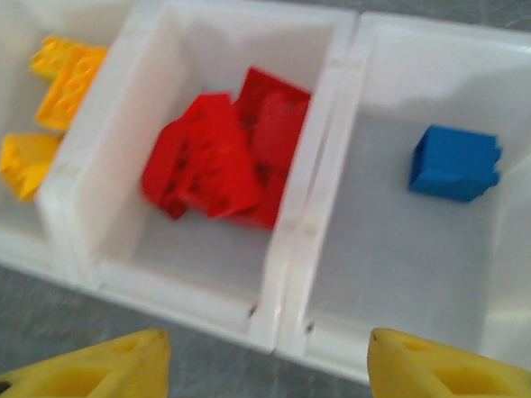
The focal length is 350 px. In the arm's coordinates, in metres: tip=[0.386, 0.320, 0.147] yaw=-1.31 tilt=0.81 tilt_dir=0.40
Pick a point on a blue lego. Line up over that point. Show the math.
Blue lego: pixel (454, 159)
Going straight down, the gripper lands at: (294, 343)
Gap right in the picture ≈ 0.094 m
Gap up in the picture ≈ 0.099 m
Picture right, in the arm's axes = (cos(yaw), sin(yaw)) = (cos(-1.31), sin(-1.31)) = (0.258, -0.966)
Picture up, in the arm's axes = (-sin(yaw), cos(yaw)) = (0.966, 0.258)
Move = gap right × picture right + gap up × picture up = 0.094 × (0.258, -0.966) + 0.099 × (0.966, 0.258) = (0.120, -0.065) m
Goal = tip + move = (0.386, 0.320) + (0.120, -0.065) = (0.506, 0.255) m
Length of the move = √(0.120² + (-0.065)²) = 0.136 m
Lined up before moving (within 0.02 m)? 0.136 ≥ 0.02, so no
